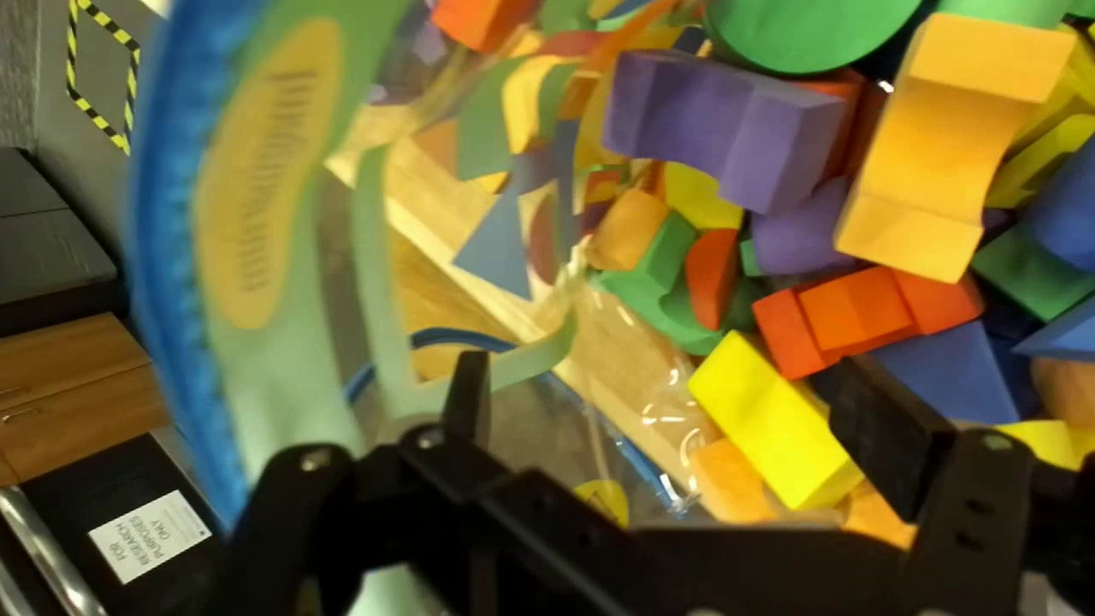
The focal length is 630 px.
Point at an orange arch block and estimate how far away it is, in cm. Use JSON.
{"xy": [954, 145], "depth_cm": 20.2}
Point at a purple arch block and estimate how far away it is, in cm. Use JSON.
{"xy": [727, 128], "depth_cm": 23.2}
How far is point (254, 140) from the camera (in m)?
0.143
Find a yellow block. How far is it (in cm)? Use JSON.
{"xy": [774, 423], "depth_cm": 27.4}
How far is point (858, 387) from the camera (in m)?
0.146
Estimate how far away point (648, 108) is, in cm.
23.8
